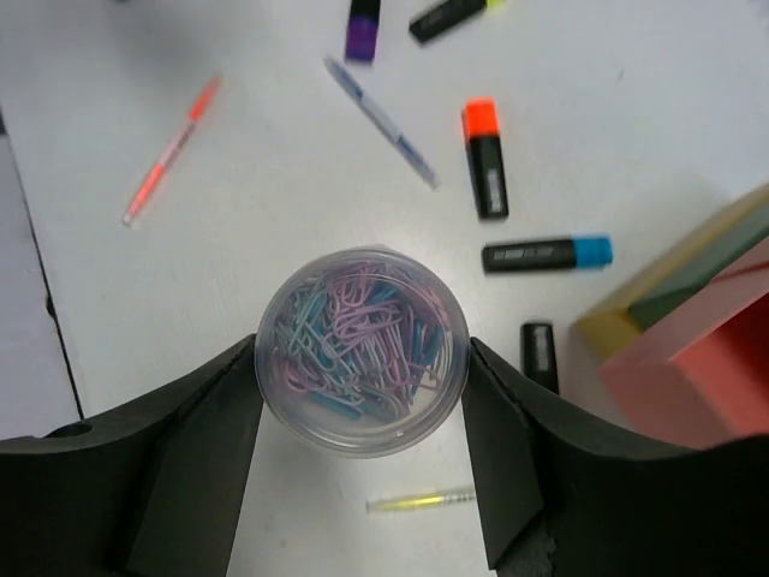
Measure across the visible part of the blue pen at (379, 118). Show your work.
Physical size: about 15.5 cm
Endpoints: (325, 57), (437, 184)
Size in pixels = sqrt((437 - 325)^2 + (184 - 57)^2) = 169 px
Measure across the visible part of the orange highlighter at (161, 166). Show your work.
Physical size: about 15.2 cm
Endpoints: (125, 223), (219, 77)
Size in pixels = sqrt((219 - 125)^2 + (223 - 77)^2) = 174 px
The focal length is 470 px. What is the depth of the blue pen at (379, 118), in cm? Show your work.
Distance from the camera = focal length * physical size / size in pixels = 470 * 15.5 / 169 = 43.1 cm
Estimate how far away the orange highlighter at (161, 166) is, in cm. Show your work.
Distance from the camera = focal length * physical size / size in pixels = 470 * 15.2 / 174 = 41.1 cm
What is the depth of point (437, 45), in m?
0.432
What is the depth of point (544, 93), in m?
0.429
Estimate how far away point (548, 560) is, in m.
0.075
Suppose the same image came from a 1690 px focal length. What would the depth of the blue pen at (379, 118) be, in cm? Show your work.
Distance from the camera = focal length * physical size / size in pixels = 1690 * 15.5 / 169 = 155.0 cm
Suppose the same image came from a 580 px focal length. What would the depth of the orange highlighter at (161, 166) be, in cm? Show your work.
Distance from the camera = focal length * physical size / size in pixels = 580 * 15.2 / 174 = 50.7 cm
